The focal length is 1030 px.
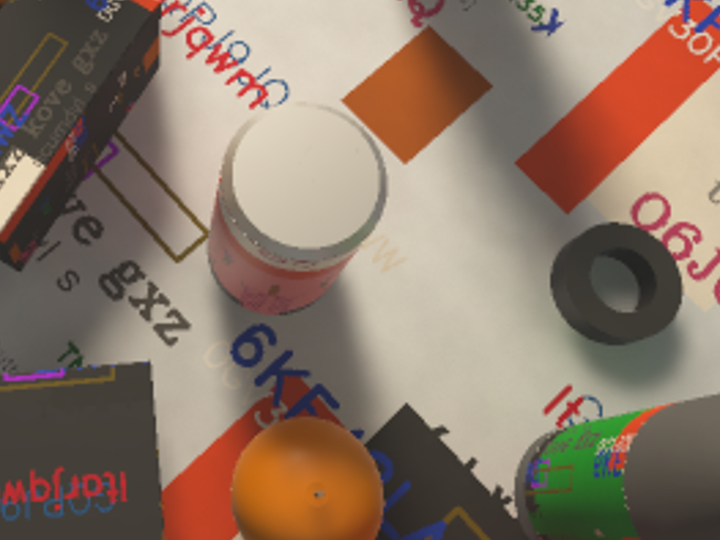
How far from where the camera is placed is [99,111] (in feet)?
1.522

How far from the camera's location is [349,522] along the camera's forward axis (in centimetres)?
44.1

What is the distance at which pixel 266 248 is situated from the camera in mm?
397

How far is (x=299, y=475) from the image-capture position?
439mm

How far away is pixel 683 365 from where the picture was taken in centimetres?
54.7

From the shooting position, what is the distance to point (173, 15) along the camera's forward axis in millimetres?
539

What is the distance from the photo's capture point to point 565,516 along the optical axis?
45.8cm

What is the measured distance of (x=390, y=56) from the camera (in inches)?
21.91
